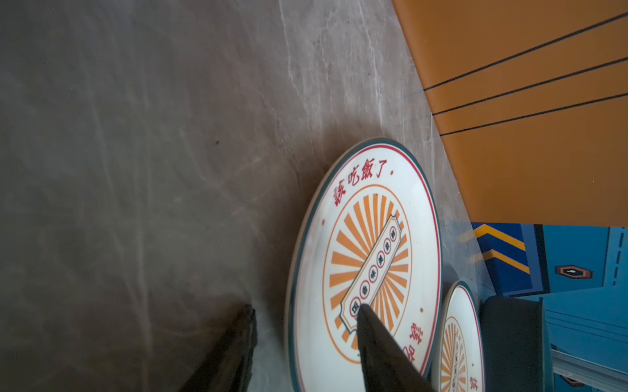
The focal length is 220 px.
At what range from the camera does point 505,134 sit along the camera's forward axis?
286mm

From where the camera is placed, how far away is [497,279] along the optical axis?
519 mm

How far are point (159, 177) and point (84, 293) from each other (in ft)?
0.12

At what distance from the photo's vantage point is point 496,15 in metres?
0.21

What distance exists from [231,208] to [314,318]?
2.79 inches

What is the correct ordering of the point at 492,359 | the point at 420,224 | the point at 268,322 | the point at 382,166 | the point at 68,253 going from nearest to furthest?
1. the point at 68,253
2. the point at 268,322
3. the point at 382,166
4. the point at 420,224
5. the point at 492,359

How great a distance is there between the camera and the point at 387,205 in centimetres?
17.5

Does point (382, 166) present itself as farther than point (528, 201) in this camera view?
No

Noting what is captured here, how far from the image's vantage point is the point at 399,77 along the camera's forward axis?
208 millimetres

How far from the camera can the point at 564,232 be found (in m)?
0.35

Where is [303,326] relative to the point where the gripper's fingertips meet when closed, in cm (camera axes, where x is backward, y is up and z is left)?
(-1.2, -1.0, 0.1)

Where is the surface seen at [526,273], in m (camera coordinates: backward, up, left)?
(-0.455, -0.157, -0.457)

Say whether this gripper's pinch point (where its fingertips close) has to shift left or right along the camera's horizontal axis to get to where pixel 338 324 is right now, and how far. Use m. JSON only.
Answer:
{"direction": "right", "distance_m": 0.020}

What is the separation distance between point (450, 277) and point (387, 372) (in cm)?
27.1

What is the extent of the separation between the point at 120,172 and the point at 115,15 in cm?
4.9

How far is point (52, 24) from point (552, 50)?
354mm

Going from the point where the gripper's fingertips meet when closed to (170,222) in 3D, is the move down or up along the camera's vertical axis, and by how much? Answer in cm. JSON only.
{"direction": "up", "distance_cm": 4.1}

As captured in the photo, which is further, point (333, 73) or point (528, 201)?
point (528, 201)

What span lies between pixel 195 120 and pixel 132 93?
0.02m

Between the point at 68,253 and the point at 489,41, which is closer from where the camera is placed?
the point at 68,253

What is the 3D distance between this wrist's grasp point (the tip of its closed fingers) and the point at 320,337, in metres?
0.04

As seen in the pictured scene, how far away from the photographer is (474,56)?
0.24m

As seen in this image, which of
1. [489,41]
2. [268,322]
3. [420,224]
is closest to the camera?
[268,322]

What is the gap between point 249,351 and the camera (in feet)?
0.23

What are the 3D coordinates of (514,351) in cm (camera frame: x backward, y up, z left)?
(-30.3, -20.5, -28.8)

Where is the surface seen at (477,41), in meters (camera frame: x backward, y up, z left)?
(-0.233, 0.150, -0.181)

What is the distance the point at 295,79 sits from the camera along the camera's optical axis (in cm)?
12.2
